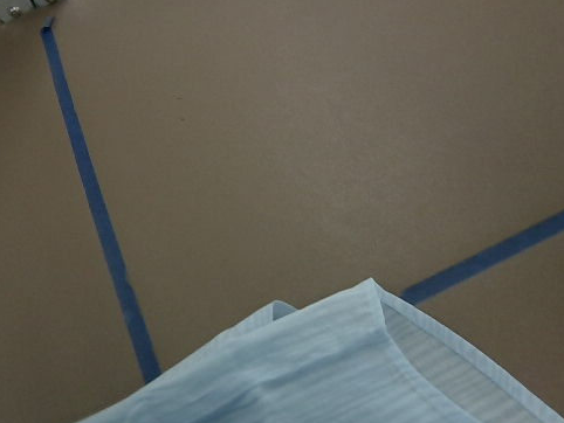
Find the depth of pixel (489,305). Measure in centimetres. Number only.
27.8
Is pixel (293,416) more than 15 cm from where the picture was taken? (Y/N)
Y
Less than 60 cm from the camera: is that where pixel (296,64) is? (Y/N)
Y
